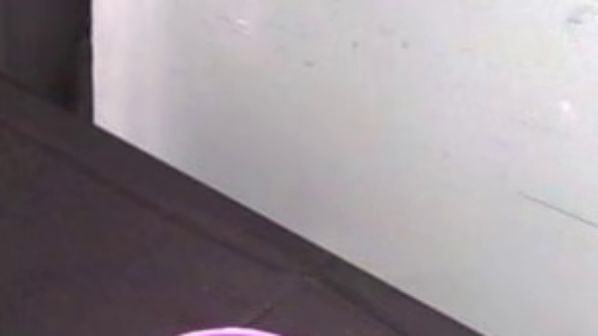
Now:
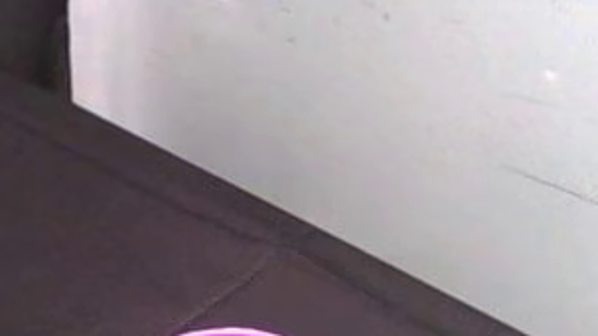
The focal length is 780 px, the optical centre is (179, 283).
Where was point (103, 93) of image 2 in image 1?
[124, 114]
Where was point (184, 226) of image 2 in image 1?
[207, 252]
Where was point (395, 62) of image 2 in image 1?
[412, 88]
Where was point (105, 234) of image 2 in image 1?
[130, 259]
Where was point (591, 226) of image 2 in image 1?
out of view
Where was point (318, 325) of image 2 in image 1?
out of view
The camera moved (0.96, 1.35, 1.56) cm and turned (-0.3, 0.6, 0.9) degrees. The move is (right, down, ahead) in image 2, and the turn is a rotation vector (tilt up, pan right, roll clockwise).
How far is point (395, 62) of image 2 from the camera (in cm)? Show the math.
Same point in image 1: (412, 88)
Lens distortion: small
With the camera's turn undone = (412, 88) rotated by (0.3, -0.6, -0.9) degrees = (400, 81)
Parallax in y = 81 − 62 = 19 px
Pixels from centre = 81 − 283 = -202 px
Depth = (focal length × move down − pixels from centre × move ahead) ÷ parallax = (780 × 1.35 − (-202) × 1.56) ÷ 19 = (1053 − (-315.12)) ÷ 19 = 1368.12 ÷ 19 = 72.0 cm
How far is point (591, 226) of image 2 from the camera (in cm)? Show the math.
Same point in image 1: out of view, so can't triangulate
Depth by eye ≈ 66.2 cm
